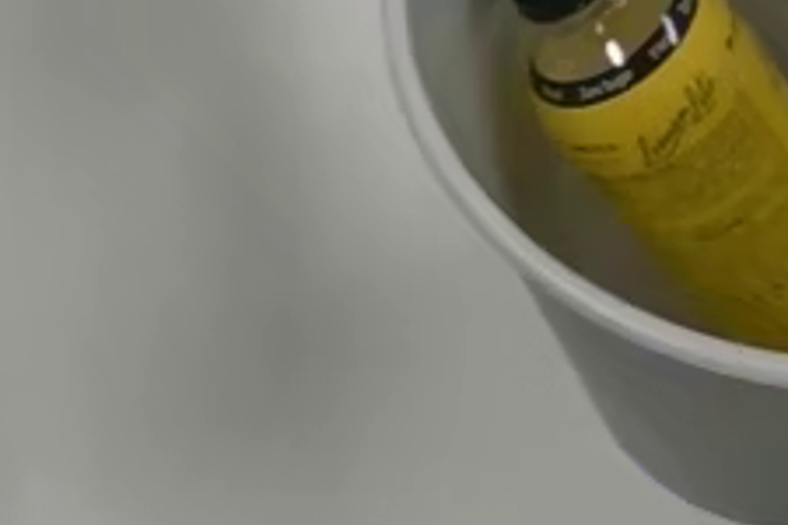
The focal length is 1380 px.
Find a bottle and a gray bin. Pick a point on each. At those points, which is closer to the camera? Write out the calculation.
Bottle: at (712, 162), depth: about 38.2 cm
Gray bin: at (782, 425), depth: about 29.7 cm
Comparison: 29.7 < 38.2
Closer: gray bin
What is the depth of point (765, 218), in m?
0.397
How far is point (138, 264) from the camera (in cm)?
56.4
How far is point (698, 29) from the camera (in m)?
0.373
